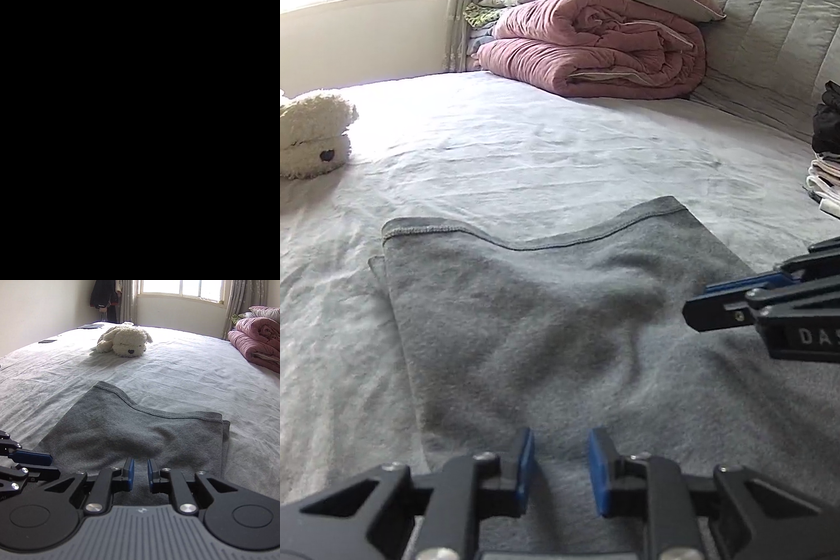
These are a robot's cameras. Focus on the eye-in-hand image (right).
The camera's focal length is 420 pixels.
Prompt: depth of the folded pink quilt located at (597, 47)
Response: 1016 mm.

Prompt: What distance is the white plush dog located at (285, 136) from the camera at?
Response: 431 mm.

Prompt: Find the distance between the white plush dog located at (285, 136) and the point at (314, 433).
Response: 442 mm.

